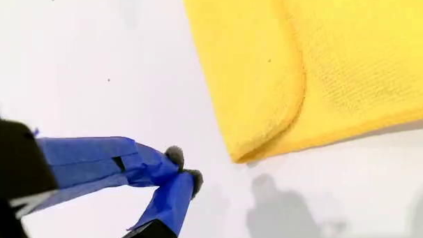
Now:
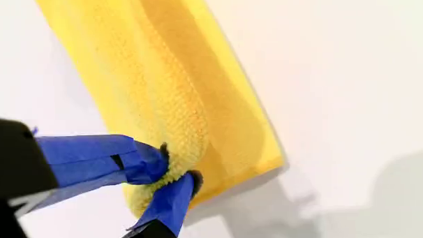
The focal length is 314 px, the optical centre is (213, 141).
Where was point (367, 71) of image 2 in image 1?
out of view
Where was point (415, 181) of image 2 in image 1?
out of view
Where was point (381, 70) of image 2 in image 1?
out of view
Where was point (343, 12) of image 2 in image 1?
out of view
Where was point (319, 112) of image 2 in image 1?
out of view
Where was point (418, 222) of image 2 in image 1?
out of view
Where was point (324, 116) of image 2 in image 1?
out of view
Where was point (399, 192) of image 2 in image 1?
out of view
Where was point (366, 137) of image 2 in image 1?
out of view
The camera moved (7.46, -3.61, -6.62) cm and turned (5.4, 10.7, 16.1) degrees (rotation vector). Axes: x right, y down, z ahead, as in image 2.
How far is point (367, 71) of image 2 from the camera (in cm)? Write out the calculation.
Same point in image 1: out of view, so can't triangulate
Depth ~ 15.9 cm
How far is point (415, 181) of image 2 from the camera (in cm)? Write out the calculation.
Same point in image 1: out of view, so can't triangulate
Depth ~ 16.1 cm
